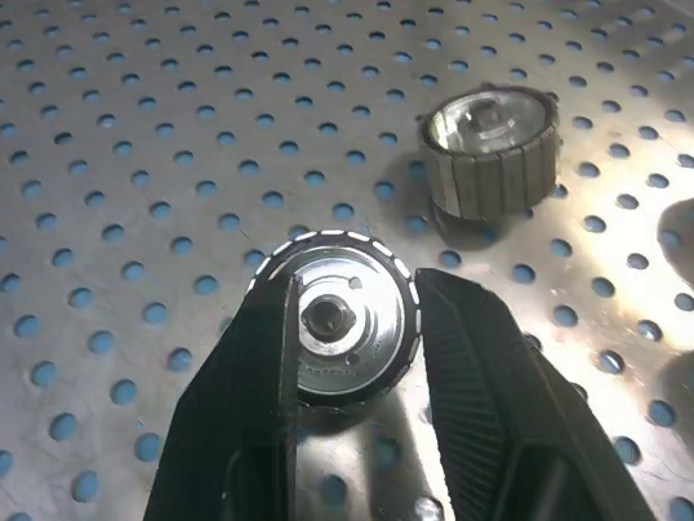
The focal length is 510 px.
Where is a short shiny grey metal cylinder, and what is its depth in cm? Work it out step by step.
Pixel: (490, 138)
Opposite edges: (423, 153), (556, 153)
Apparent span = 556 - 423 = 133 px
Physical span: about 3.6 cm
Depth = focal length * physical span / apparent span = 510 * 3.6 / 133 = 13.8 cm
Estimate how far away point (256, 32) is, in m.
0.219
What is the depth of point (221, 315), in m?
0.144
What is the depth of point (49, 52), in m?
0.214
